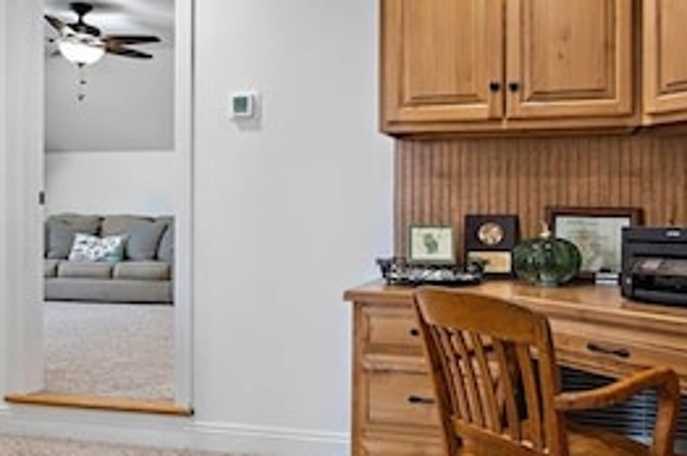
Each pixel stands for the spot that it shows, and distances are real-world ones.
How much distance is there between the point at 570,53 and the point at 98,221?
7133 mm

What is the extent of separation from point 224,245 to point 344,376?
788 mm

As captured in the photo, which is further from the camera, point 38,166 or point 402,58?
point 38,166

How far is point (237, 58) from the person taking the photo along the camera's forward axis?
3379mm

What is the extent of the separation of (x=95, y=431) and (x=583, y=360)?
7.77 feet

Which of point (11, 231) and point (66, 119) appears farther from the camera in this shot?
point (66, 119)

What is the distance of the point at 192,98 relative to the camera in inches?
136

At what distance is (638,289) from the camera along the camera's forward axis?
2238 mm

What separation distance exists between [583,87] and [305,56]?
1.23 meters

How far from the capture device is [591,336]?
2170 mm

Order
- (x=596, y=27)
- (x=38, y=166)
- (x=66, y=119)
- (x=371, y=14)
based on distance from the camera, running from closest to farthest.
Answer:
(x=596, y=27), (x=371, y=14), (x=38, y=166), (x=66, y=119)

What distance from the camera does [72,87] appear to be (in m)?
8.65

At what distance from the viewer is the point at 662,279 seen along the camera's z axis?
2.14 meters

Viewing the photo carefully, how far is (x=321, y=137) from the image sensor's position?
10.8ft

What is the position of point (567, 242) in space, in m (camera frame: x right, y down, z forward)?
(0.82, 0.05, 2.76)

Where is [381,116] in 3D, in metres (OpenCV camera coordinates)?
(0.14, -0.42, 2.83)

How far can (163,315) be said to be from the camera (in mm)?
7201

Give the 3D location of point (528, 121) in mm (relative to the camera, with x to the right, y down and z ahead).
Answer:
(658, -378, 2677)

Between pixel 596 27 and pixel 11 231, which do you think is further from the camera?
pixel 11 231

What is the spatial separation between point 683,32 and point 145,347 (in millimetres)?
4275

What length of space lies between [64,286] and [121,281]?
0.65m

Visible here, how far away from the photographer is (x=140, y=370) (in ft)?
15.3

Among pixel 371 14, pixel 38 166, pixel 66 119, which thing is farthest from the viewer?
pixel 66 119
